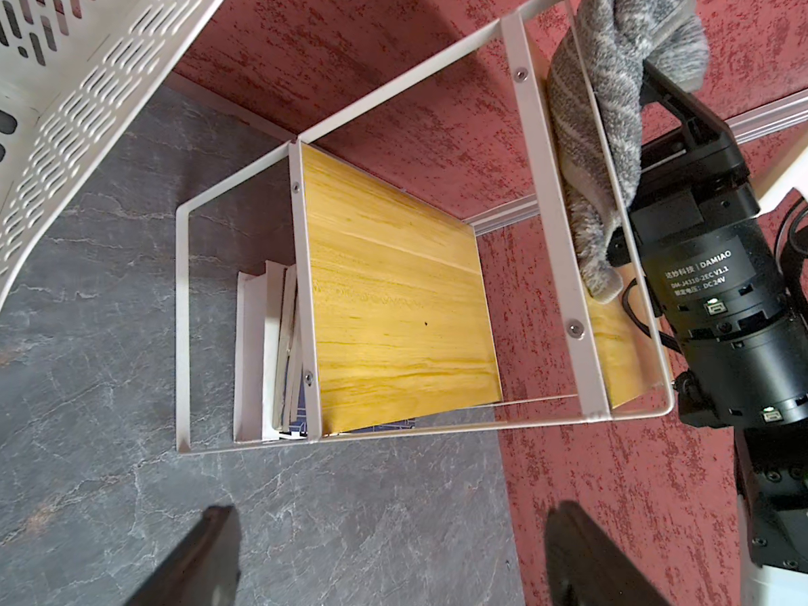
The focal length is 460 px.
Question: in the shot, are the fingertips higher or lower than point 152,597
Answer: Higher

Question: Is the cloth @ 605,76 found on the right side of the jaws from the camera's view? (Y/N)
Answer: Y

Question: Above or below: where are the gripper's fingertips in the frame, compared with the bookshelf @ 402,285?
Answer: Below

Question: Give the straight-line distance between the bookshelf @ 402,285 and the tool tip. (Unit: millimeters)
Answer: About 313 mm

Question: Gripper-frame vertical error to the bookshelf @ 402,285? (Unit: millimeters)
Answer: 109 mm down

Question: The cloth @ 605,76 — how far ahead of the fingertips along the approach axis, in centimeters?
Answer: About 17.2 cm

